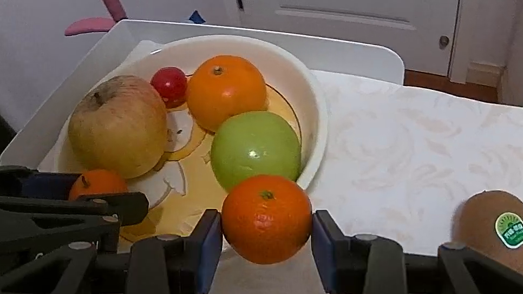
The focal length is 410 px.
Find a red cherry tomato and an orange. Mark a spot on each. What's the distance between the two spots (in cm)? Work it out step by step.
Red cherry tomato: at (169, 80), depth: about 31.3 cm
Orange: at (265, 212), depth: about 13.0 cm
Offset in the image plane: about 9.8 cm
Depth offset = 31.3 - 13.0 = 18.3 cm
Distance = sqrt(offset in the image plane^2 + depth offset^2) = sqrt(9.8^2 + 18.3^2) = 20.8 cm
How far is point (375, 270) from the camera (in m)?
0.081
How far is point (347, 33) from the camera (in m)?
1.358
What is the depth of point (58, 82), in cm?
84.1
